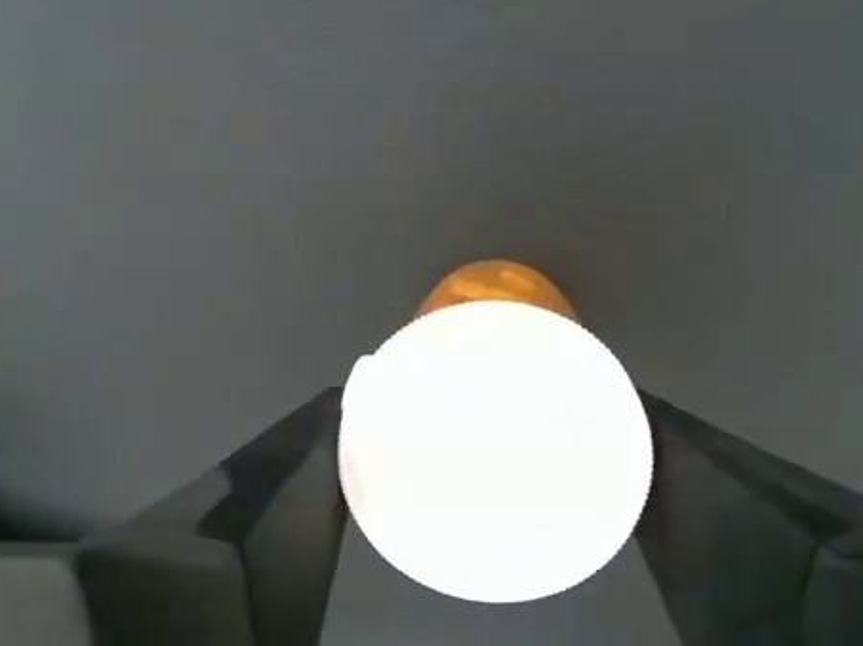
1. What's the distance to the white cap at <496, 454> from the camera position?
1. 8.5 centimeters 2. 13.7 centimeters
1
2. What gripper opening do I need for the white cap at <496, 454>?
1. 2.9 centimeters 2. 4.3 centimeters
2
